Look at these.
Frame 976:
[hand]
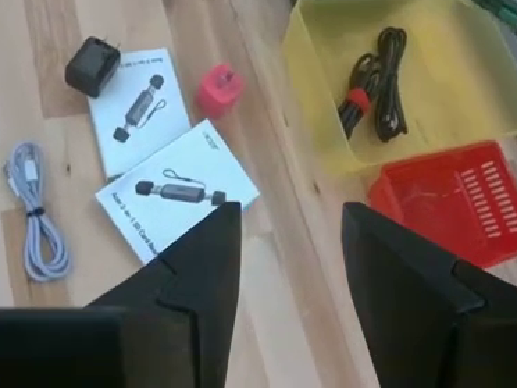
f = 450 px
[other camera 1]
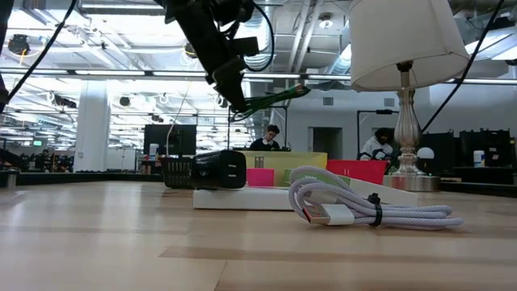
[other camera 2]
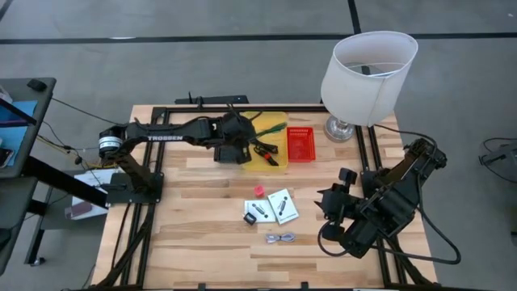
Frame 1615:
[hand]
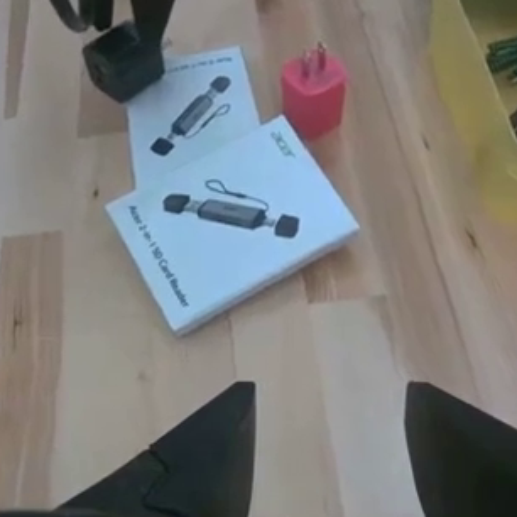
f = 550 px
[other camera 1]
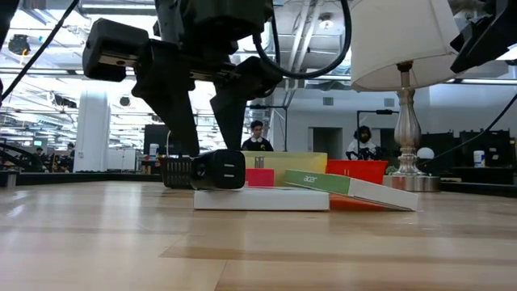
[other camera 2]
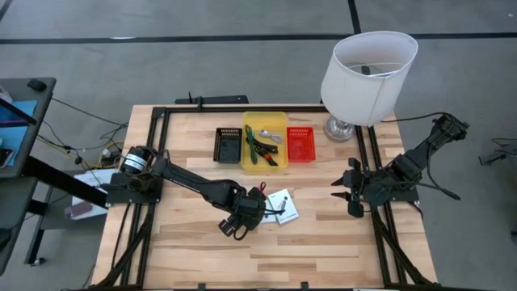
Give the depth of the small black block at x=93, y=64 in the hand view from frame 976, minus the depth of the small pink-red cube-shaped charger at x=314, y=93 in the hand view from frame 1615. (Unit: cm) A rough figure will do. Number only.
5
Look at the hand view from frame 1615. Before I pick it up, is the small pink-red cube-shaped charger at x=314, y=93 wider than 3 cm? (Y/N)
Y
